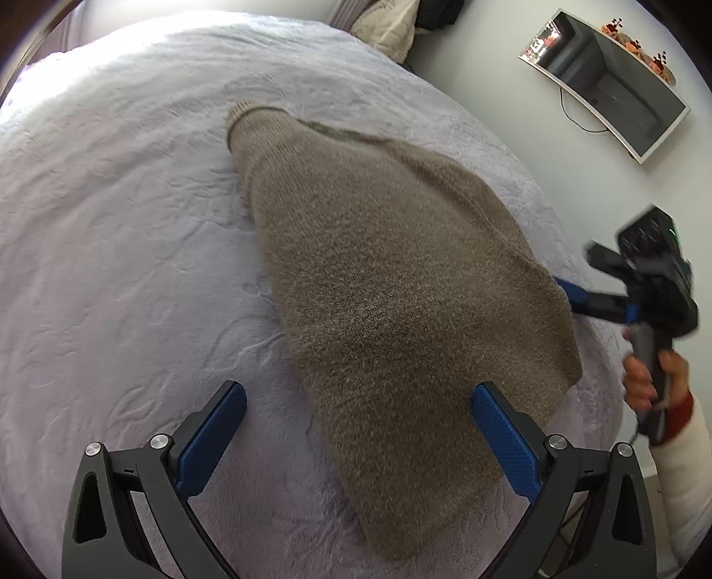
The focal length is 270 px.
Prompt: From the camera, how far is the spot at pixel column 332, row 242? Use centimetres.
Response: 11.3

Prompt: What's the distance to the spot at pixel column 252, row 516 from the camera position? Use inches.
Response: 3.2

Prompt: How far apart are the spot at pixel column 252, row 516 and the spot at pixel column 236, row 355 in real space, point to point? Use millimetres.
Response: 72

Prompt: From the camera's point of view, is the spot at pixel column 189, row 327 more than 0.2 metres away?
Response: No

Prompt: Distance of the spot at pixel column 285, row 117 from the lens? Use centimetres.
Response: 14.0

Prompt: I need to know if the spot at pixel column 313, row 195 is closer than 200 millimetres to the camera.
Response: Yes

